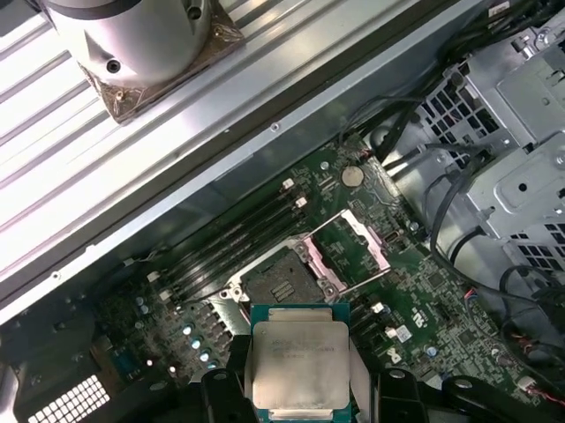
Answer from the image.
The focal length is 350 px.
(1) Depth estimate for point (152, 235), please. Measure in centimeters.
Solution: 26.4 cm.
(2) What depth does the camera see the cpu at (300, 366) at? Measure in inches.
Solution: 6.0 in.
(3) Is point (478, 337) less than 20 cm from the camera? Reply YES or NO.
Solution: NO.
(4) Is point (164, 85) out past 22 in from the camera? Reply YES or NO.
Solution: NO.
